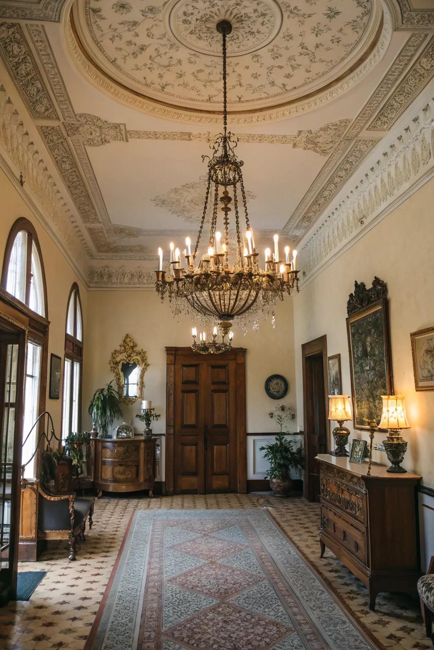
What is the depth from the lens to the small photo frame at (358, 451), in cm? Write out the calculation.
Edge pixels: (360, 439), (355, 463)
Physical size across the view ≈ 26.4 cm
Size in the image = sqrt((360 - 355)^2 + (463 - 439)^2) = 25 px
Focal length ≈ 500 px
Depth = focal length * physical size / size in the image = 500 * 26.4 / 25 = 528.0 cm
